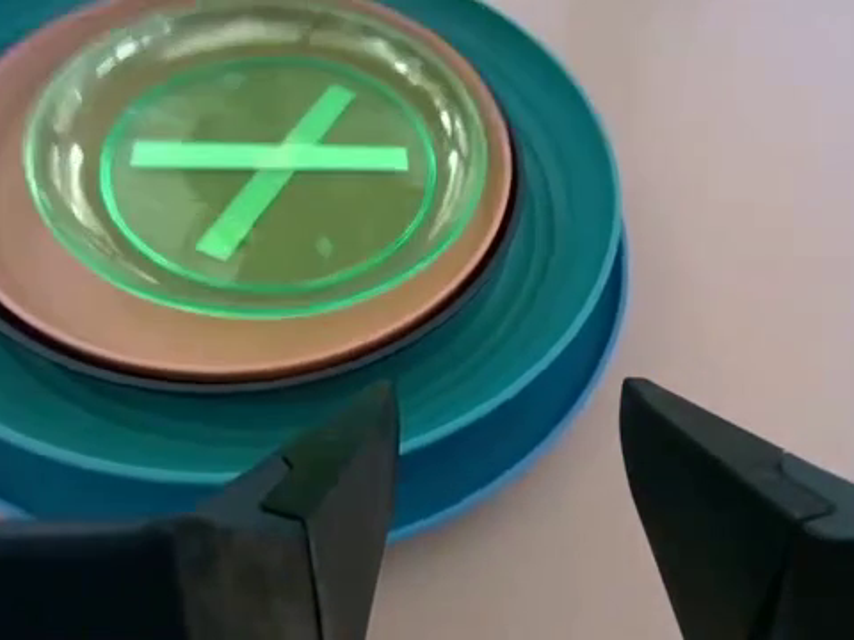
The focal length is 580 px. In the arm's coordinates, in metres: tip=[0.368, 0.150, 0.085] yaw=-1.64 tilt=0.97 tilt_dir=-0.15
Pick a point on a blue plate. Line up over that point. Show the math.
Blue plate: at (577, 384)
Where the gripper would land: (453, 539)
Error right in the picture ≈ 0.039 m
Error up in the picture ≈ 0.045 m
Picture right, in the arm's axes = (cos(yaw), sin(yaw)) = (cos(-1.64), sin(-1.64)) = (-0.069, -0.998)
Picture up, in the arm's axes = (-sin(yaw), cos(yaw)) = (0.998, -0.069)
Move = error right * picture right + error up * picture up = 0.039 * (-0.069, -0.998) + 0.045 * (0.998, -0.069) = (0.042, -0.042) m
Goal = tip + move = (0.368, 0.150) + (0.042, -0.042) = (0.410, 0.108) m
Distance to move = sqrt(0.042^2 + (-0.042)^2) = 0.059 m
Lined up before the move (within 0.02 m)? 0.059 >= 0.02, so no
